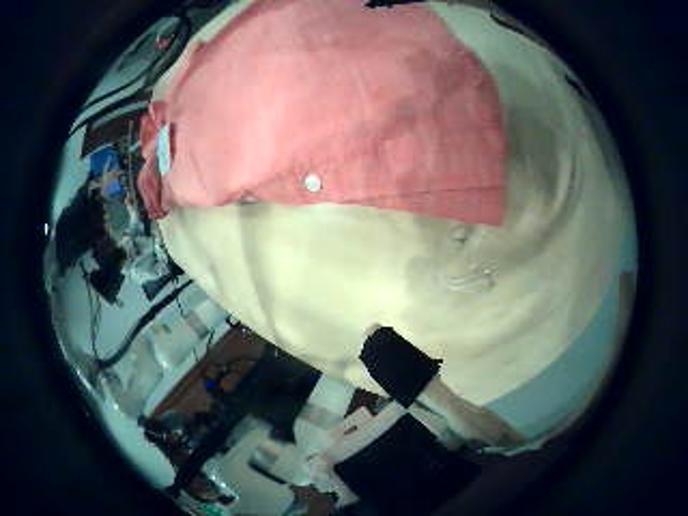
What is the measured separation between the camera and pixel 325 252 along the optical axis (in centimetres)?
15.5

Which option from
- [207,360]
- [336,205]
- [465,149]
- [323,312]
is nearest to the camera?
[465,149]

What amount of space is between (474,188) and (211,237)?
35.2cm

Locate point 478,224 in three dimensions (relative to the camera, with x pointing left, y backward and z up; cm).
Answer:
(-9.8, -9.0, 2.0)

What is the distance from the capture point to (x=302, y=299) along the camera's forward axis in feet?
0.687

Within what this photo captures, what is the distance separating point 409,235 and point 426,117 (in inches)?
3.24

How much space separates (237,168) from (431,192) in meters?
0.176

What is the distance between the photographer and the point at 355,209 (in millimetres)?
123

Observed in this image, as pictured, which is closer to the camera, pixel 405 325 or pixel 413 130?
pixel 413 130

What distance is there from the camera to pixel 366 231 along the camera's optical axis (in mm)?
128

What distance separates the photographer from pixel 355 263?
0.147m

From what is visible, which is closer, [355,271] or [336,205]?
[336,205]

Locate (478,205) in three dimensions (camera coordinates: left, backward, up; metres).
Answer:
(-0.090, -0.081, 0.031)

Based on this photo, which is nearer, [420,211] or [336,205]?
[420,211]

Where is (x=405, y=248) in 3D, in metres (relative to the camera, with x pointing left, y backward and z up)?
(-0.052, -0.122, 0.004)

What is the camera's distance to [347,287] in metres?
0.165

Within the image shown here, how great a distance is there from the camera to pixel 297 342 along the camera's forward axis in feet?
0.957

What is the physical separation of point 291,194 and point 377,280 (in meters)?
0.111

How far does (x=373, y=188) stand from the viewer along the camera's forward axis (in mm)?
110

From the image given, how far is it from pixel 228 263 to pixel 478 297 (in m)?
0.348

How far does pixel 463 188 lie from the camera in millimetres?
82

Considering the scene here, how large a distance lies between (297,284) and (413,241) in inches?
5.63

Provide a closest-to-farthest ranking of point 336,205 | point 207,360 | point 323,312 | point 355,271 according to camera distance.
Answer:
point 336,205 → point 355,271 → point 323,312 → point 207,360
